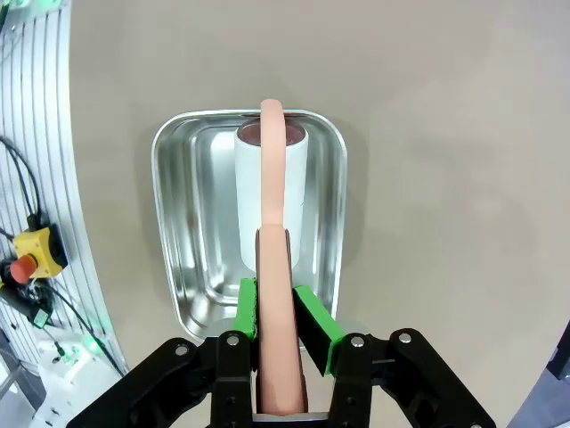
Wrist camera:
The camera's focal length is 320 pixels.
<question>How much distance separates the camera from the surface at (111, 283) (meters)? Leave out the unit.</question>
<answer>0.305</answer>
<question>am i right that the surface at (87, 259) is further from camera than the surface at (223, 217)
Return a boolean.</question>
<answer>true</answer>
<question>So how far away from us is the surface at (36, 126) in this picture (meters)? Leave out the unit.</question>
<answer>0.391</answer>
